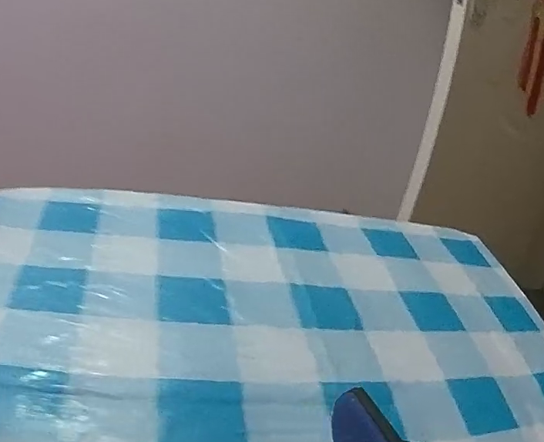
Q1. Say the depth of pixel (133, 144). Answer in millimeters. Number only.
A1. 1446

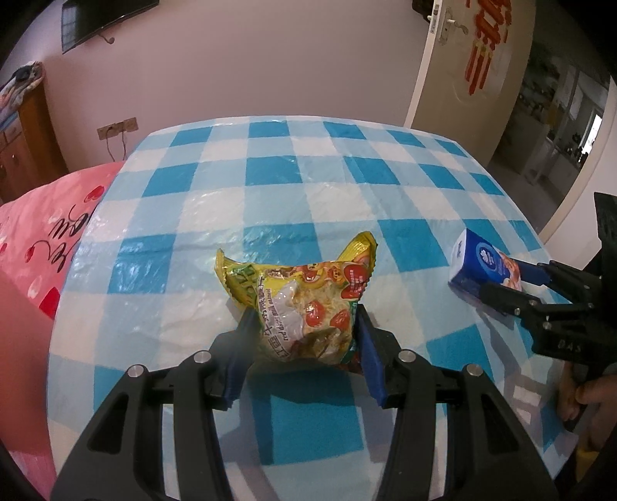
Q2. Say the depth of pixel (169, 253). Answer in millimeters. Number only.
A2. 161

